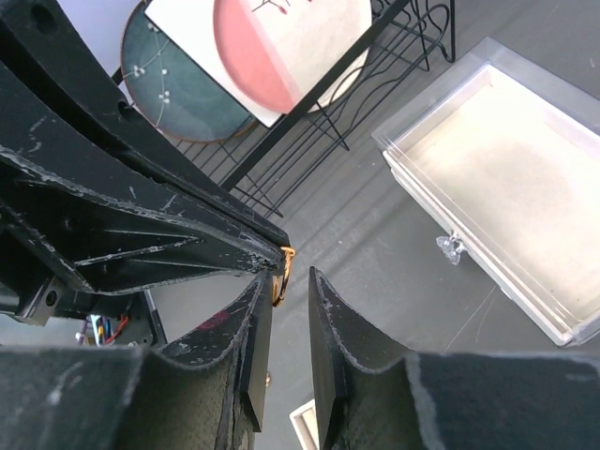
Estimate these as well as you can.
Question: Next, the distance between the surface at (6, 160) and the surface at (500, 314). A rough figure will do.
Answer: About 15 in.

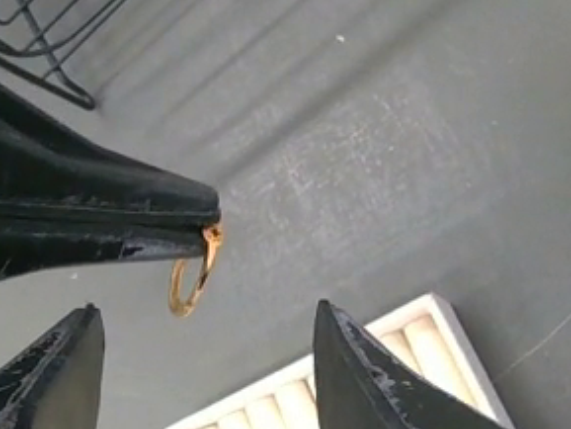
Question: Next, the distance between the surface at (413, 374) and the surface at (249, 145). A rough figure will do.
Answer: About 11 in.

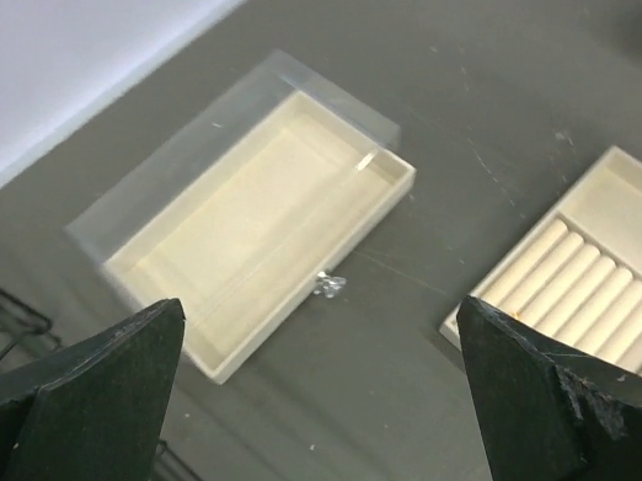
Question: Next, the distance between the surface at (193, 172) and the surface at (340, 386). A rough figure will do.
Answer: About 9 in.

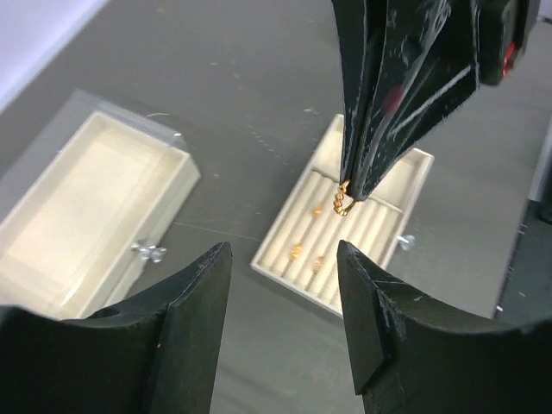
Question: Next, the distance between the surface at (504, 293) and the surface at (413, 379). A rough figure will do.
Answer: About 16 in.

